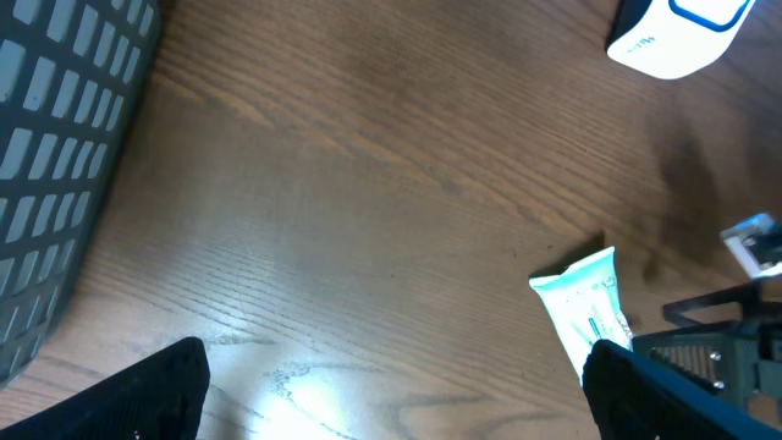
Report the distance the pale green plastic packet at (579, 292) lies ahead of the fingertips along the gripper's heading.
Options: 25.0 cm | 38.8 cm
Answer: 25.0 cm
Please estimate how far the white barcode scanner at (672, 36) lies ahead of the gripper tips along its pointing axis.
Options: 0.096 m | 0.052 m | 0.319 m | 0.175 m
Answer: 0.319 m
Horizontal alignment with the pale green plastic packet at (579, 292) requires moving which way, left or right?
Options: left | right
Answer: right
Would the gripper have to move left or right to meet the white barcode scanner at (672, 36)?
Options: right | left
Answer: right
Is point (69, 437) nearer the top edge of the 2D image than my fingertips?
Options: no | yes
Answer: no
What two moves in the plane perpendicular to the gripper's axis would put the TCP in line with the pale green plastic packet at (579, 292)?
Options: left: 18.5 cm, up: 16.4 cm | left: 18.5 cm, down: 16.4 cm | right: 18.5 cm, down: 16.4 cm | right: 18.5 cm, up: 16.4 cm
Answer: right: 18.5 cm, down: 16.4 cm
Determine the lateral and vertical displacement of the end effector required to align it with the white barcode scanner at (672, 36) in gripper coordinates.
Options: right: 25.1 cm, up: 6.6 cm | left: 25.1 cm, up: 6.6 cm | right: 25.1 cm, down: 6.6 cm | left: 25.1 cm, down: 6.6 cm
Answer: right: 25.1 cm, up: 6.6 cm
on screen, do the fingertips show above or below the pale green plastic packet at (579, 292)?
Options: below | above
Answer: below
